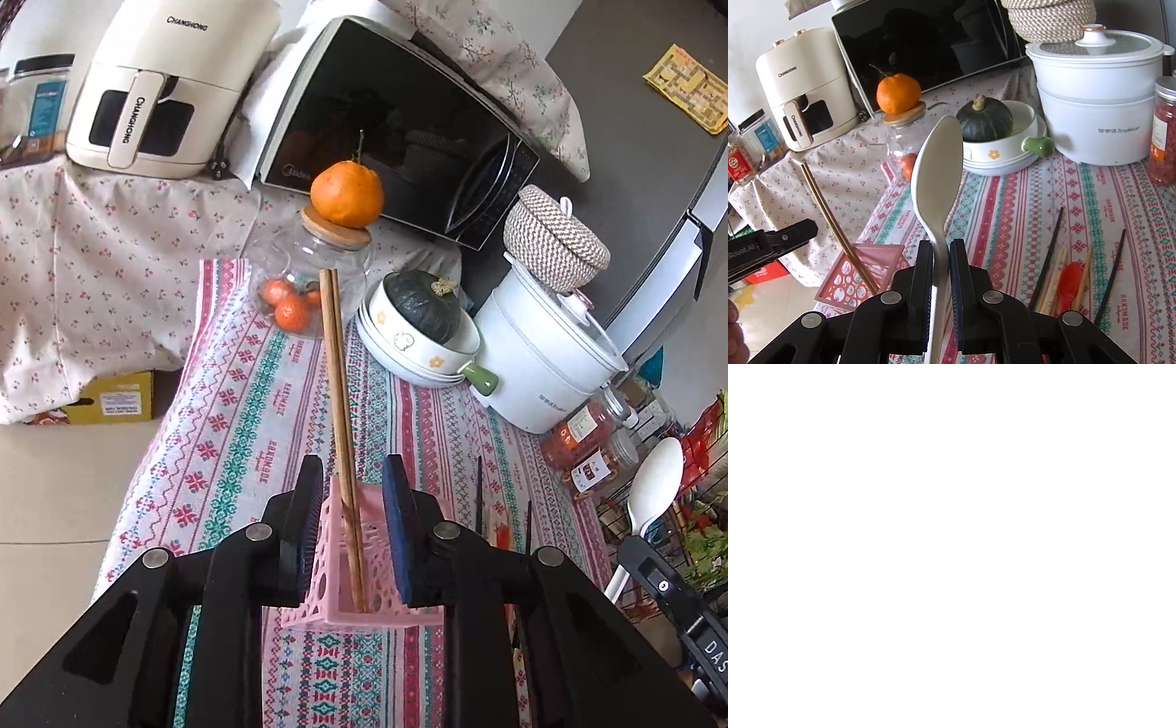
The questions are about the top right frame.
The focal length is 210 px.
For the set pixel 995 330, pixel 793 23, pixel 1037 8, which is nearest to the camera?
pixel 995 330

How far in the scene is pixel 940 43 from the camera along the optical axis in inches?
19.85

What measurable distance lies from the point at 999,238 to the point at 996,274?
0.06 m

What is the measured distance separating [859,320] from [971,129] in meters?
0.36

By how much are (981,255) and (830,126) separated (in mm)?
492

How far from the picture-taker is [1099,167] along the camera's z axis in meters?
0.36

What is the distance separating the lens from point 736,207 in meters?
0.57

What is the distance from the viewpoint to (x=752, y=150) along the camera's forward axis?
56.2cm

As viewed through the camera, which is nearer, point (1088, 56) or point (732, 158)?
point (1088, 56)

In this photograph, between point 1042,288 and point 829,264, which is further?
point 829,264

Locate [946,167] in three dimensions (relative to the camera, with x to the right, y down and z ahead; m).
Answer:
(-0.003, -0.007, 0.117)

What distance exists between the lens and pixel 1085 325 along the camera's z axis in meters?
0.06

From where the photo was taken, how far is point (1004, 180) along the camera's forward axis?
41.3 cm

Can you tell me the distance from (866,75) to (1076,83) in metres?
0.41

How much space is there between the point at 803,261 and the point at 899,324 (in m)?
0.71

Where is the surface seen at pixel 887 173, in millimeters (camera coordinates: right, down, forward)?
(-163, -22, 633)

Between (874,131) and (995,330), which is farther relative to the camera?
(874,131)

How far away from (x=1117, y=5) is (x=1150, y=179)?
448mm

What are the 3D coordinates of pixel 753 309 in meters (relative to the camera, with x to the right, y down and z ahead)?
(-0.807, 0.533, 0.715)

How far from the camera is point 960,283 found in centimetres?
8.6

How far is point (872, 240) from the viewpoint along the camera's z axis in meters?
0.39

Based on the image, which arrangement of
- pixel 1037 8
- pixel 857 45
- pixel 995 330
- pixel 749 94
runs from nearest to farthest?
1. pixel 995 330
2. pixel 1037 8
3. pixel 857 45
4. pixel 749 94

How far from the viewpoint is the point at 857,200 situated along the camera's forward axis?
0.69 metres
